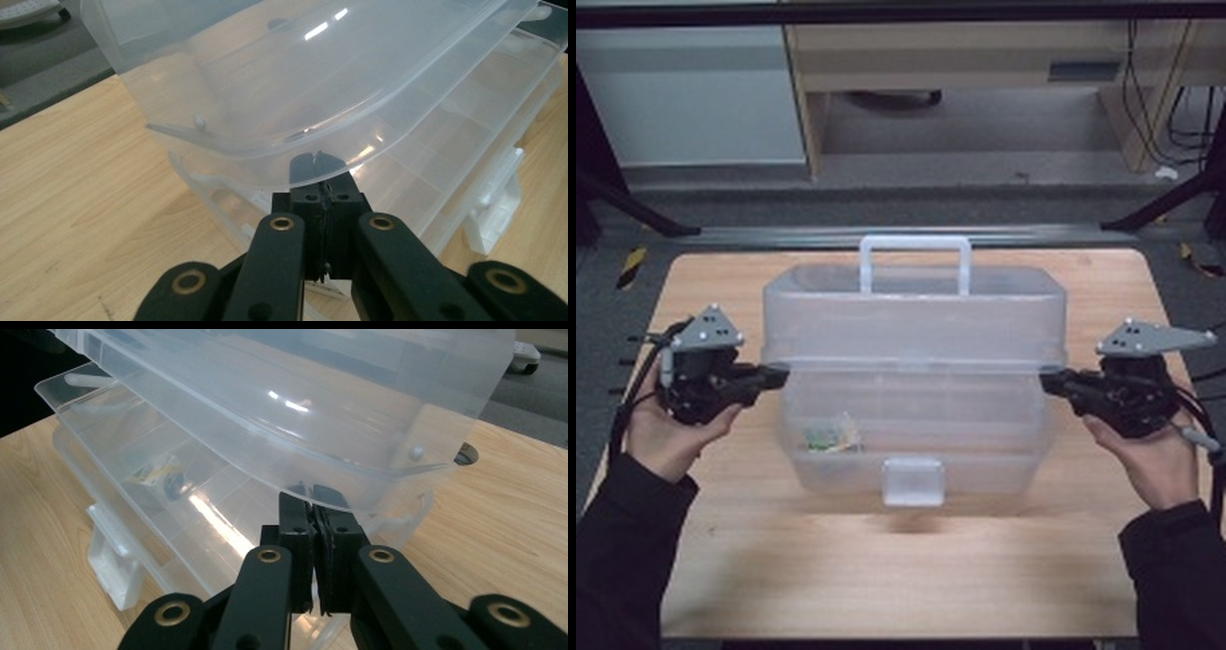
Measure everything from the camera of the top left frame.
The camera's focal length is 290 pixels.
- farther from camera (the spot at pixel 23,46 vs the spot at pixel 86,143): spot at pixel 23,46
- sensor-to-spot at pixel 113,214 distance (metres): 0.29
- far object the spot at pixel 36,216 vs the spot at pixel 463,280: spot at pixel 36,216
- the spot at pixel 72,30 z-depth (metres): 1.44
- Euclidean distance the spot at pixel 463,280 to the spot at pixel 86,143 (metres): 0.39
- the spot at pixel 181,183 depth (metres): 0.31
- distance from the spot at pixel 23,46 to the spot at pixel 113,214 (metres): 1.63
